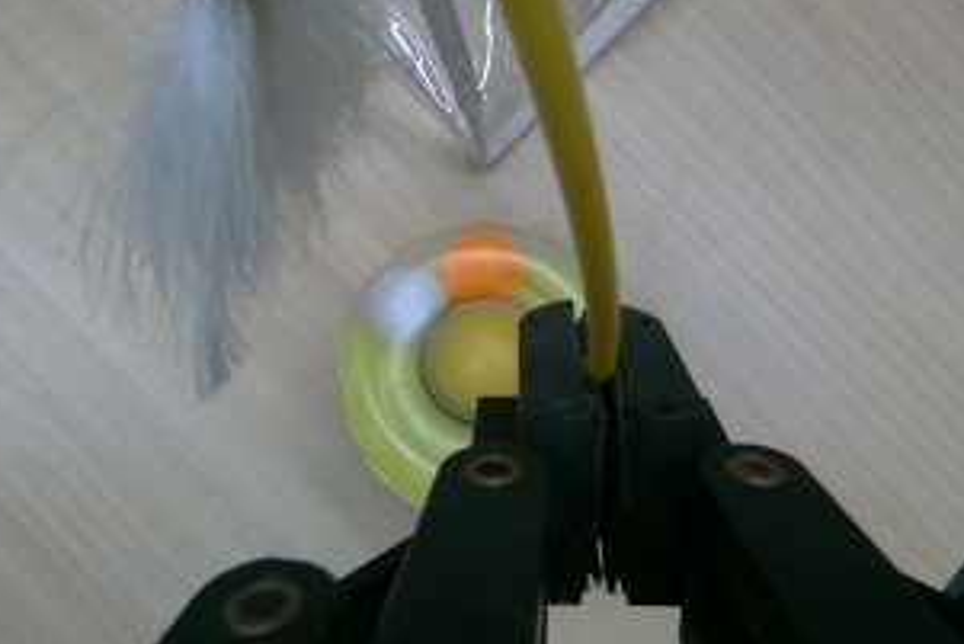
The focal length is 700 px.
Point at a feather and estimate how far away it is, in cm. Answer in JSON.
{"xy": [203, 219], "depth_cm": 26.3}
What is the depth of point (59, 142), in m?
0.259
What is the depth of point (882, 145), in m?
0.304
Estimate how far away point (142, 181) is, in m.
0.262
